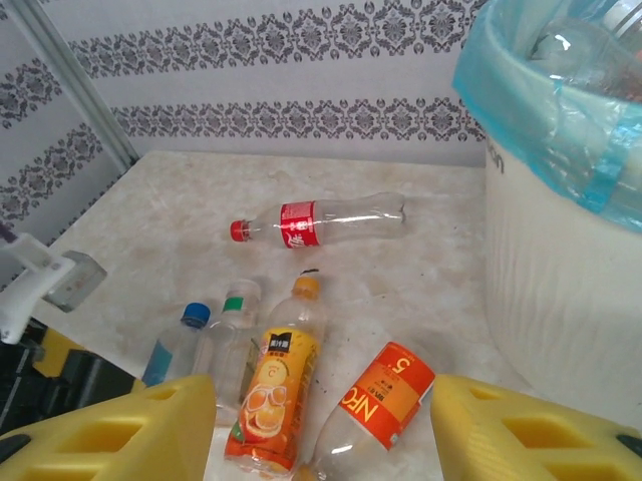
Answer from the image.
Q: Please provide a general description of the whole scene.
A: Several plastic bottles lie on a pale, marble-patterned surface in front of a wall with dark ornamental bands. A white bin with a blue plastic liner stands on the right and already holds some clear bottles. Yellow gripper fingers are visible along the lower edge of the view.
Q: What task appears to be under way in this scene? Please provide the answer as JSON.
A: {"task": "collecting plastic bottles and placing them in a lined bin"}
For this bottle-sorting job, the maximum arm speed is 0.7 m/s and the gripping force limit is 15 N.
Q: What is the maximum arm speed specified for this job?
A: 0.7 m/s
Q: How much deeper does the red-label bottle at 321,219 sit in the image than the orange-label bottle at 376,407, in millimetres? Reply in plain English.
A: It's 187 millimeters farther away.
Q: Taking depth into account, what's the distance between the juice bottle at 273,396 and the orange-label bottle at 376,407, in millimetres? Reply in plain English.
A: It comes to 93 millimeters.
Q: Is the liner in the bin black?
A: No, the liner is blue.
